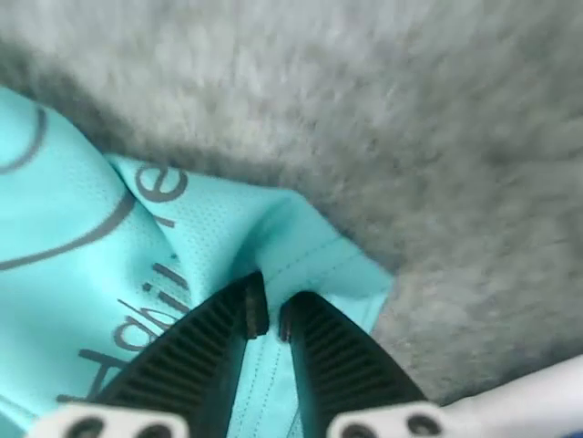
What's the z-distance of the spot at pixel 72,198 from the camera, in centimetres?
Approximately 10.6 cm
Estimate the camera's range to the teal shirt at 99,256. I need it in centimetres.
Approximately 11.6 cm
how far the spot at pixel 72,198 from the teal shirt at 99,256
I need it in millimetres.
Approximately 19 mm
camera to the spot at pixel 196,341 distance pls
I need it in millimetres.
Approximately 98 mm
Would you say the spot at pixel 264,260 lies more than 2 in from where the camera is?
Yes
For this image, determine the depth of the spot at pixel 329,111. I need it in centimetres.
Approximately 10.4 cm
